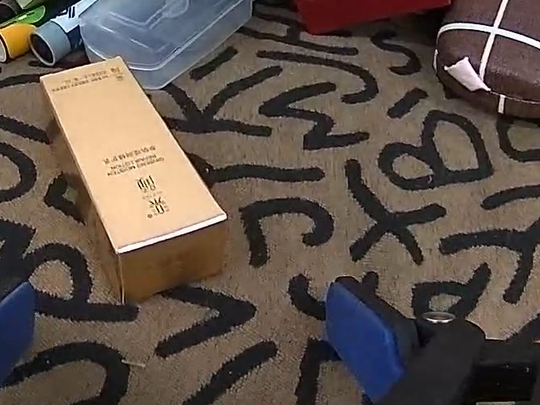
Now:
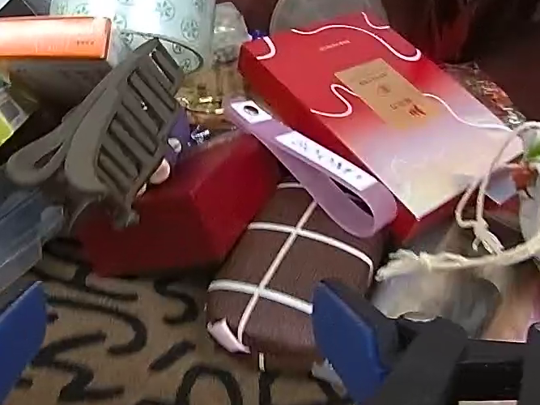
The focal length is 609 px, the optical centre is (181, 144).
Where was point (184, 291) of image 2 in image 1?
[403, 44]
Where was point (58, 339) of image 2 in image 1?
[288, 89]
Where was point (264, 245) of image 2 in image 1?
out of view
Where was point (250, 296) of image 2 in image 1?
[487, 34]
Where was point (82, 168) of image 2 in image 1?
out of view
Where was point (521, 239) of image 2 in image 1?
out of view
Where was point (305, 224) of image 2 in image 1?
out of view
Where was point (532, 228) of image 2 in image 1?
out of view
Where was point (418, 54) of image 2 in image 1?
out of view
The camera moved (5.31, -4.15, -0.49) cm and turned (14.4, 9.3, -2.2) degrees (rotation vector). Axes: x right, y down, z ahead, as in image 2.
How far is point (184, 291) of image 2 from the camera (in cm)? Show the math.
In image 1: (403, 44)
Lens distortion: too large to triangulate
Depth by eye ≈ 27.2 cm
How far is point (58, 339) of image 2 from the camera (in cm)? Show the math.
In image 1: (288, 89)
Lens distortion: too large to triangulate
Depth by eye ≈ 23.7 cm
